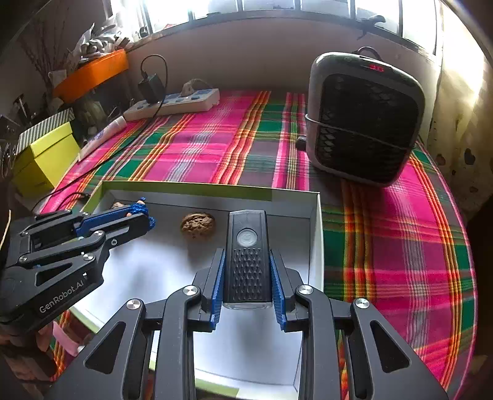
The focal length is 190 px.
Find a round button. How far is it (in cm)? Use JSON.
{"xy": [247, 236], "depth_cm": 11.7}
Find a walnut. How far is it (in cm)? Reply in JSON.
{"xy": [196, 224], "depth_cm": 14.6}
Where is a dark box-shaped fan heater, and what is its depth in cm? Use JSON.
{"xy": [365, 106], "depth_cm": 12.0}
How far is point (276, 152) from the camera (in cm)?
23.0
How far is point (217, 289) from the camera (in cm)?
8.1
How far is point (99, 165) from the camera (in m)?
0.270
